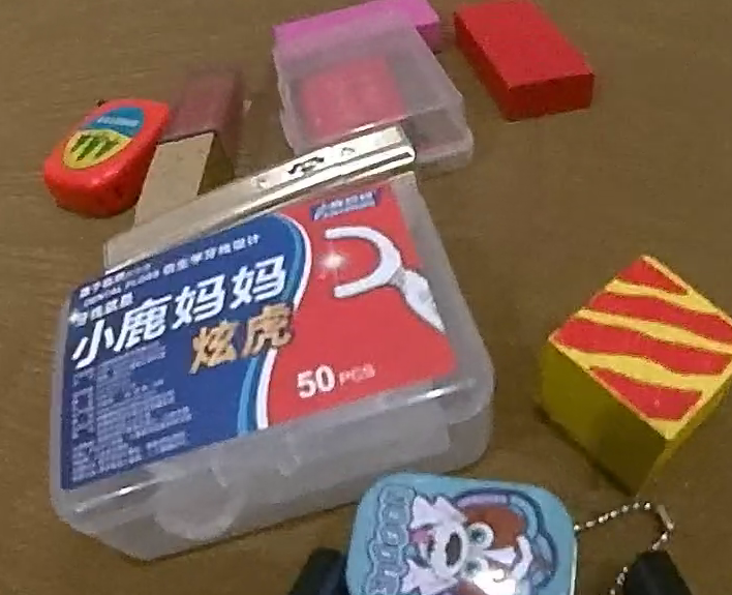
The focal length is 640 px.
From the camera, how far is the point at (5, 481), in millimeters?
That's 180 mm.
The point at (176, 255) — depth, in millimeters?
It's roughly 155 mm from the lens.
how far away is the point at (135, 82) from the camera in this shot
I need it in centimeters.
The depth is 30.6 cm.
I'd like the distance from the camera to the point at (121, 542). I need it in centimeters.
That's 13.7 cm.
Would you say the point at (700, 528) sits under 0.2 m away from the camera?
Yes.
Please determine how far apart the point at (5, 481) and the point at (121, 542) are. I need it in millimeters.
That's roughly 75 mm.
